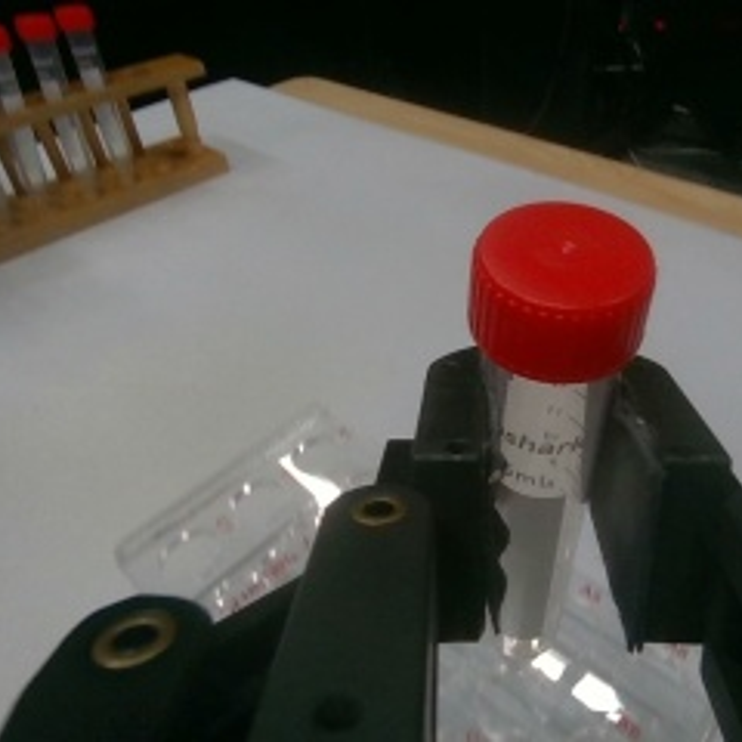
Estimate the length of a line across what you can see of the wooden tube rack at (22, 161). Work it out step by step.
Physical size ≈ 8.3 cm
Edge pixels: (9, 115), (46, 242)
Apparent size = sqrt((46 - 9)^2 + (242 - 115)^2) = 132 px
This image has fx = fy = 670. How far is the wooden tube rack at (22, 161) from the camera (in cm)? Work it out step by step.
Depth = focal length * physical size / apparent size = 670 * 8.3 / 132 = 42.1 cm
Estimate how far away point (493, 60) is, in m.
1.641
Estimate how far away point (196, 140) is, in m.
0.537
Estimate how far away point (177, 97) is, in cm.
50.6
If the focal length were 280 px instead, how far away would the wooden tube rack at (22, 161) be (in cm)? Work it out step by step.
Depth = focal length * physical size / apparent size = 280 * 8.3 / 132 = 17.6 cm
